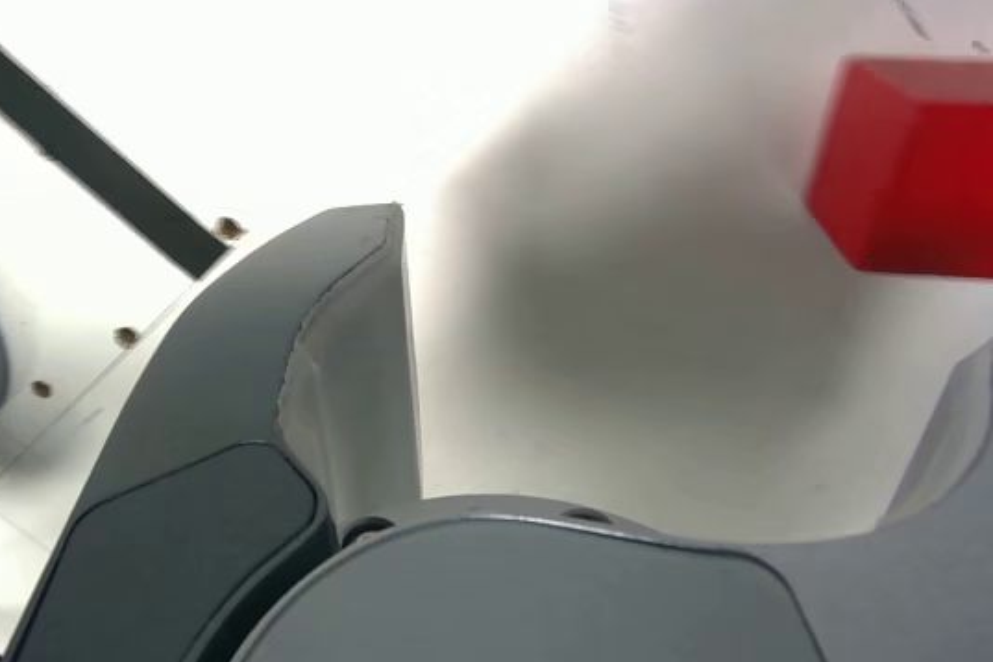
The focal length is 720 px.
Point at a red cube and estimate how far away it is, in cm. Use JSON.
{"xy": [912, 167], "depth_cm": 14.8}
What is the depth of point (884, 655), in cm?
5.0
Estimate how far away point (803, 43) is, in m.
0.176
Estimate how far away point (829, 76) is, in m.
0.179
